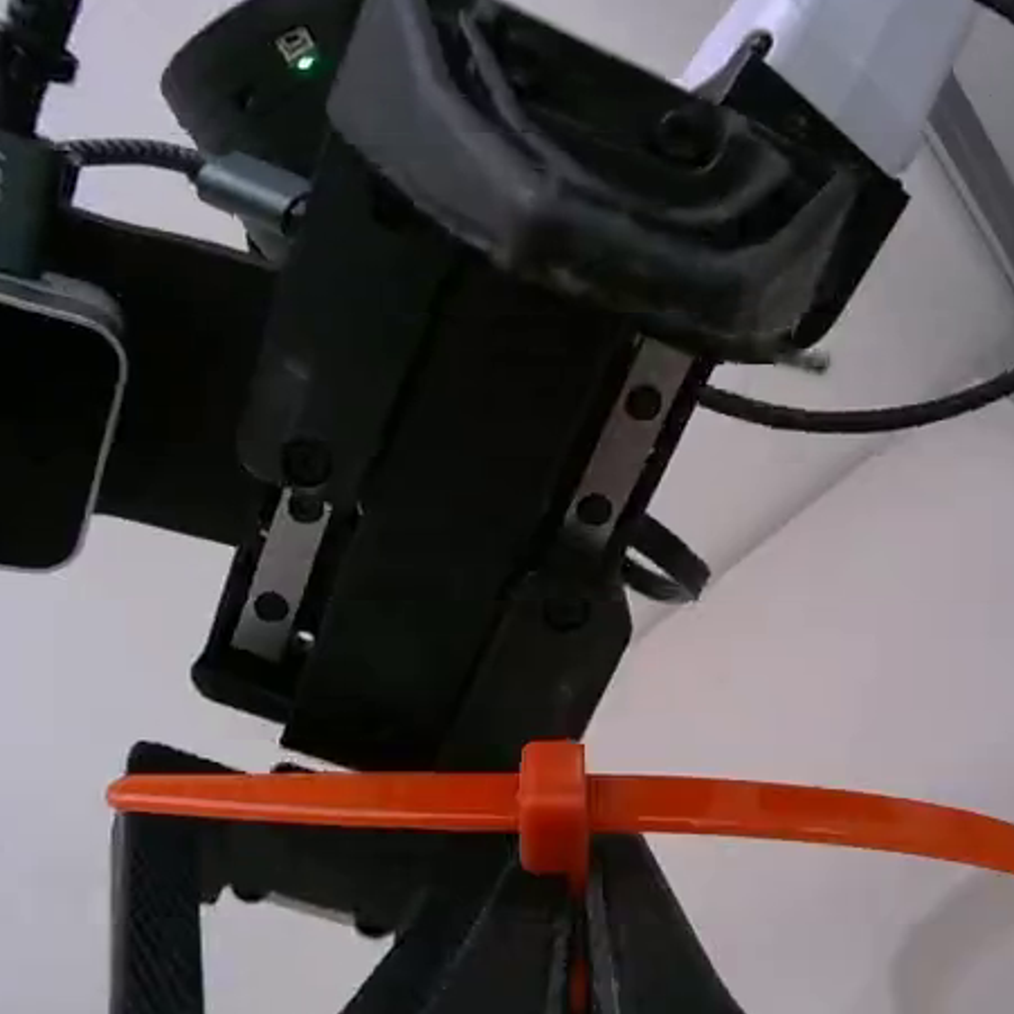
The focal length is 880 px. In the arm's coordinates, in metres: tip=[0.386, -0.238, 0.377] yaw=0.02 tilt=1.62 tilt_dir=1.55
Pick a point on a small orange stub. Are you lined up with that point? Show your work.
Small orange stub: at (554, 837)
Spot straight below the gripper: (581, 855)
Offset right in the image ~ 0.007 m, ignoring height (the point only appears left of the landing spot because of the viewpoint)
Offset up in the image ~ -0.012 m, ignoring height (the point only appears above the landing spot because of the viewpoint)
Image right, in the arm's axes = (cos(yaw), sin(yaw)) = (cos(0.02), sin(0.02)) = (1.000, 0.020)
Image up, in the arm's axes = (-sin(yaw), cos(yaw)) = (-0.020, 1.000)
Move = offset right * image right + offset up * image up = 0.007 * (1.000, 0.020) + (-0.012) * (-0.020, 1.000) = (0.007, -0.012) m
New position = tip + move = (0.386, -0.238) + (0.007, -0.012) = (0.393, -0.250) m
Length of the move = sqrt(0.007**2 + (-0.012)**2) = 0.014 m
Lined up (within 0.02 m)? 0.014 < 0.02, so yes
